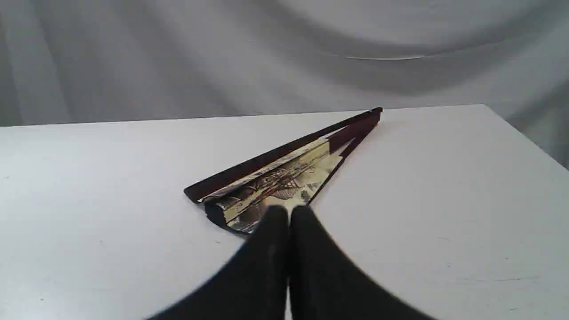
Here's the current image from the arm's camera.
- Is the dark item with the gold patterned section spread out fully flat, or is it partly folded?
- It is partly folded, with some of its patterned section showing.
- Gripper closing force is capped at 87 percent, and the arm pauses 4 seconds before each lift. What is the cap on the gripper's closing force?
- 87 percent
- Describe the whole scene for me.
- A white table stands in front of a plain grey backdrop. A dark, folded item with a pale gold pattern lies diagonally across it, and the rest of the tabletop is clear. The dark tip of what is probably the gripper juts up from the bottom edge.
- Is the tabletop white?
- Yes, it's white.
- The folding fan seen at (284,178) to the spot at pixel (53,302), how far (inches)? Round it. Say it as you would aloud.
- ten inches
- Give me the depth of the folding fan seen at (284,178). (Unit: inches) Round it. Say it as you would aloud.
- nineteen inches
